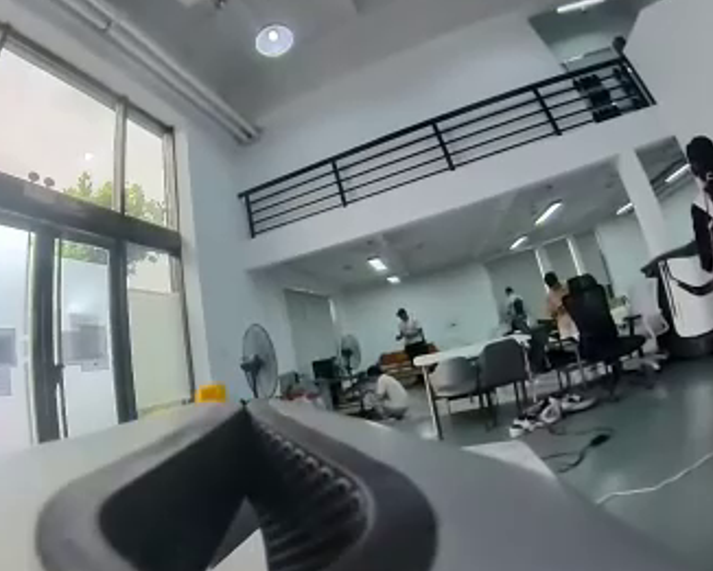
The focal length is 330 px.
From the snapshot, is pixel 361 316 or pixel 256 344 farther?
pixel 361 316

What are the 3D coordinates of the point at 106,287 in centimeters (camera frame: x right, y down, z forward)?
(-234.9, 8.6, 255.7)

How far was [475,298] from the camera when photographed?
24.569 feet

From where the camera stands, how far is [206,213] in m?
4.044

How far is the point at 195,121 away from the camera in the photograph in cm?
417.7

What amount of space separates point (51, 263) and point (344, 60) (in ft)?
16.951

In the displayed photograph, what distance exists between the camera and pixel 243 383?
3.994 m

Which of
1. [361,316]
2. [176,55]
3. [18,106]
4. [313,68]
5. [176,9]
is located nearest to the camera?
[18,106]

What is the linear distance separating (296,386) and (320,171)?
3.367 meters

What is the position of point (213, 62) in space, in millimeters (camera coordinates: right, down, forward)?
(-2203, -3729, 4356)

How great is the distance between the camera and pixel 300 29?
4504mm

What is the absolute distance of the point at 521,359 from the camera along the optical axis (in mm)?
3140

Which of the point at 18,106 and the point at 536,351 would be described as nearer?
the point at 18,106

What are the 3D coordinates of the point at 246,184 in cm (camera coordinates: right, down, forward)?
(-181.3, -169.8, 515.8)

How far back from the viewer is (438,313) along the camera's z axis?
299.78 inches

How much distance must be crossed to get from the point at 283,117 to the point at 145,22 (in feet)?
8.868

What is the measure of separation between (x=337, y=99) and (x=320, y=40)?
4.440 feet

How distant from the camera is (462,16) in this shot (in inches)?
170.41

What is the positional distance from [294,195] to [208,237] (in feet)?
5.071

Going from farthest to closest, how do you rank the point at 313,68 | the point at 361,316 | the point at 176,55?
1. the point at 361,316
2. the point at 313,68
3. the point at 176,55

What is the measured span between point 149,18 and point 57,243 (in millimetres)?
3660

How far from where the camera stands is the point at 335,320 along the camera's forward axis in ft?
26.236

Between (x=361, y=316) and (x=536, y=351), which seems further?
(x=361, y=316)
